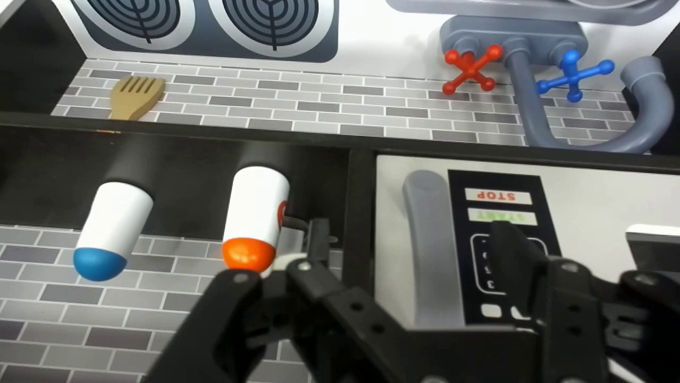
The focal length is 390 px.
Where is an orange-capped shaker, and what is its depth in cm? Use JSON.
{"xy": [255, 218], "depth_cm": 20.6}
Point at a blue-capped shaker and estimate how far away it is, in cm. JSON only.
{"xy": [112, 231], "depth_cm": 22.5}
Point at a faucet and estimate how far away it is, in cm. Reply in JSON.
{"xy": [531, 101], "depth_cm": 31.3}
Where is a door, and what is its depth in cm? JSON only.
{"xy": [393, 240], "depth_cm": 18.0}
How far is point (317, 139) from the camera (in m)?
0.205
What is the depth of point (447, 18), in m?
0.359
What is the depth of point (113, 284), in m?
0.280
